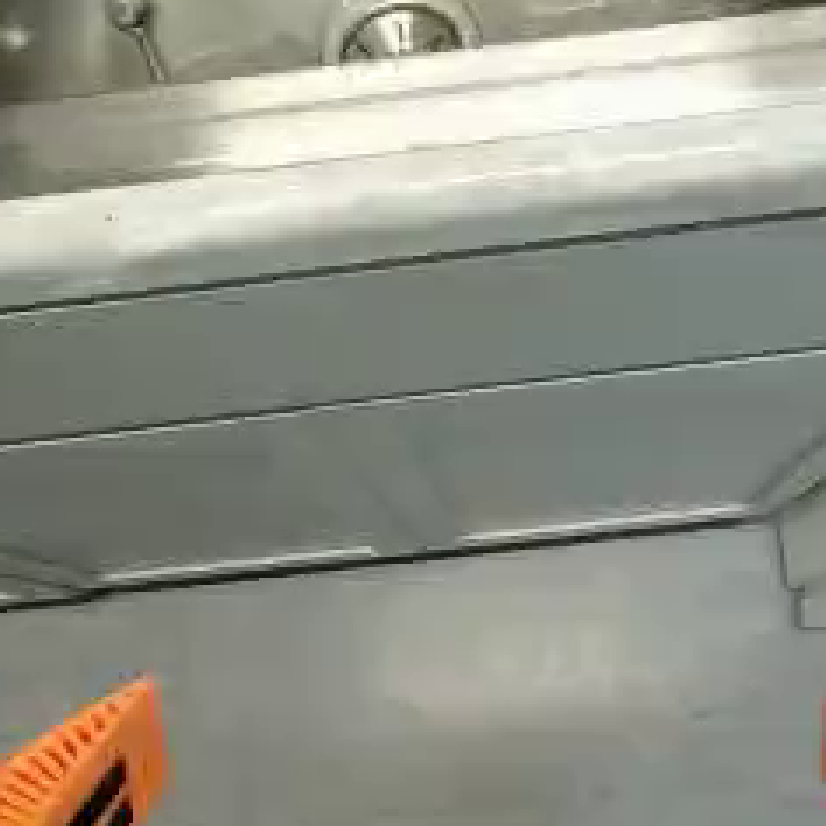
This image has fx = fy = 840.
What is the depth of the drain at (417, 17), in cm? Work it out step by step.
Actual size ≈ 9.7 cm
Endpoints: (329, 30), (465, 10)
Size in pixels = √((465 − 329)² + (30 − 10)²) = 137 px
Distance = focal length × actual size / size in pixels = 840 × 9.7 / 137 = 59.5 cm
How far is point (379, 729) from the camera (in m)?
1.150
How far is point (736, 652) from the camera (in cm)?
114.5
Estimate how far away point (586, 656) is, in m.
1.154
